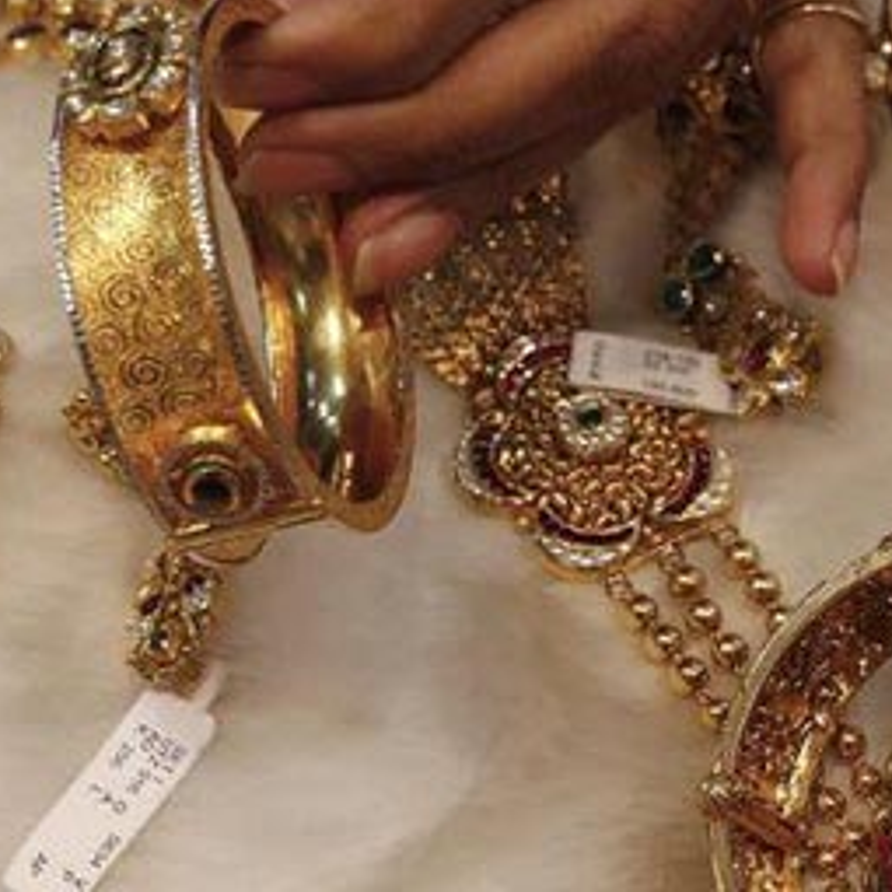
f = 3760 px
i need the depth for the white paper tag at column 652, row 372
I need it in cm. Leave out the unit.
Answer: 49.8
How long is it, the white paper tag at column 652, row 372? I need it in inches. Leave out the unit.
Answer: 0.8
